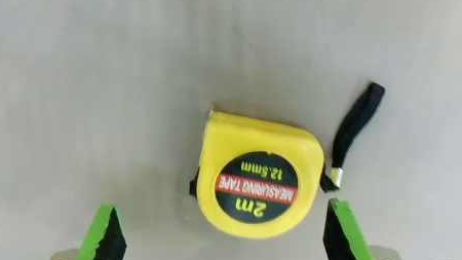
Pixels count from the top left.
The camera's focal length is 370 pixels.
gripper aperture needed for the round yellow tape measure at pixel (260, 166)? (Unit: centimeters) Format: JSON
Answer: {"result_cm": 5.7}
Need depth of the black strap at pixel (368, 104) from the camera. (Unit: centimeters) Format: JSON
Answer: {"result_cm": 18.0}
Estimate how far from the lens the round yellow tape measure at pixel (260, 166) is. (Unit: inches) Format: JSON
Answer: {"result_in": 6.6}
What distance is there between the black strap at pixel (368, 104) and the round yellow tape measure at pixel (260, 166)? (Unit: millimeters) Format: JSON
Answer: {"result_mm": 63}
